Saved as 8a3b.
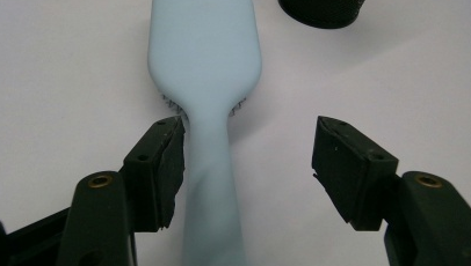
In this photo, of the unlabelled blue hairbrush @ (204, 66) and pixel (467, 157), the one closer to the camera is the unlabelled blue hairbrush @ (204, 66).
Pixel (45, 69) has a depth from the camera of 18 cm.
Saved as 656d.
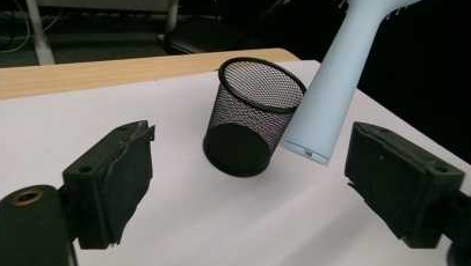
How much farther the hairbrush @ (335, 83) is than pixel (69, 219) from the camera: 8 cm.
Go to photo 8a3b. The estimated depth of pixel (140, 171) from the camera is 7 cm.
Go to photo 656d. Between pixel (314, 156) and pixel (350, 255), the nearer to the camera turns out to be pixel (314, 156).
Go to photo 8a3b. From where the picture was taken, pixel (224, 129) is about 14 cm away.
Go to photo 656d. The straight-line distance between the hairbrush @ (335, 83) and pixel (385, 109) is 42 cm.
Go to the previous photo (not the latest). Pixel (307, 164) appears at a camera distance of 16 cm.
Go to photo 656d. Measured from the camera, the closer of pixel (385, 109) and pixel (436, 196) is pixel (436, 196).
